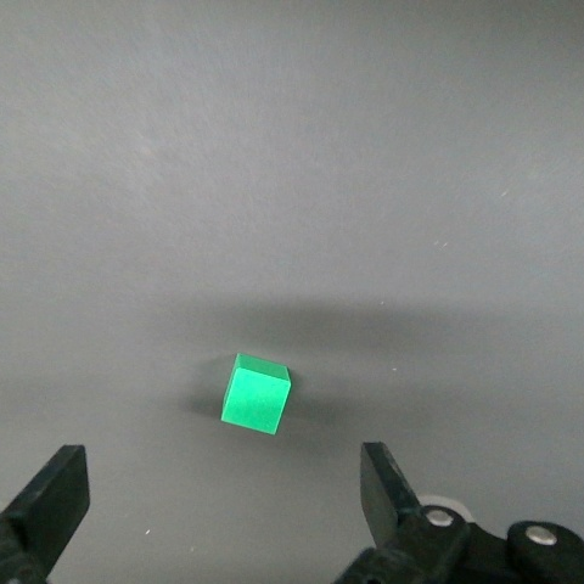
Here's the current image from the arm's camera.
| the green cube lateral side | right |
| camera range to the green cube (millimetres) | 281 |
